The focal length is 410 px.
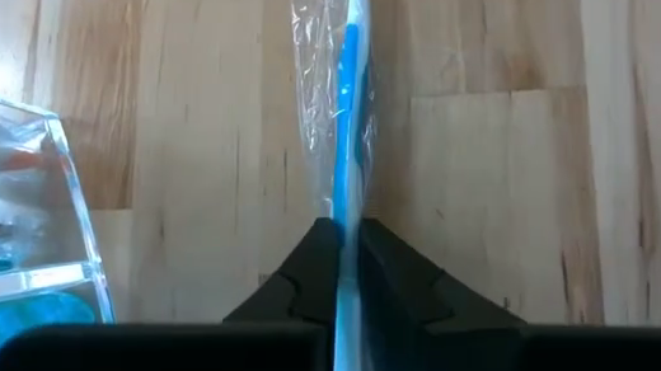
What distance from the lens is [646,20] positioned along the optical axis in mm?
89

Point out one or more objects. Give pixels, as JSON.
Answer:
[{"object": "clear wrapper", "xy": [345, 108]}]

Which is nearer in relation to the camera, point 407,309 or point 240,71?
point 407,309

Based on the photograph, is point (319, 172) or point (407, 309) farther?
point (319, 172)

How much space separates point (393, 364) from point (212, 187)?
0.193 feet

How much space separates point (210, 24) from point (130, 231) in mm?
58

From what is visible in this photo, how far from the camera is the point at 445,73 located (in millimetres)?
96

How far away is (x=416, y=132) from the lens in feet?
0.320

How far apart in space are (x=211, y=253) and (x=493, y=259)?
0.066 meters

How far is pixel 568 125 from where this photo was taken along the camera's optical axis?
0.299ft

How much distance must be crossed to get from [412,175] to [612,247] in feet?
0.143

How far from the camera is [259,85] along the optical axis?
4.06 inches

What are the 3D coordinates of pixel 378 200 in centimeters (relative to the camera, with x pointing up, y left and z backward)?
(-0.3, -1.1, -9.9)

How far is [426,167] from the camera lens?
0.097 m

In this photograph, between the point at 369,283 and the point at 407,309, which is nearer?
the point at 407,309

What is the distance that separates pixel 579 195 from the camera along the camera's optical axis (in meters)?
0.091

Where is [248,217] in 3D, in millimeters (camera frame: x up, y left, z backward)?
(-8, 20, -101)

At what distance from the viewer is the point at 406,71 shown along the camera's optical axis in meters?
0.098
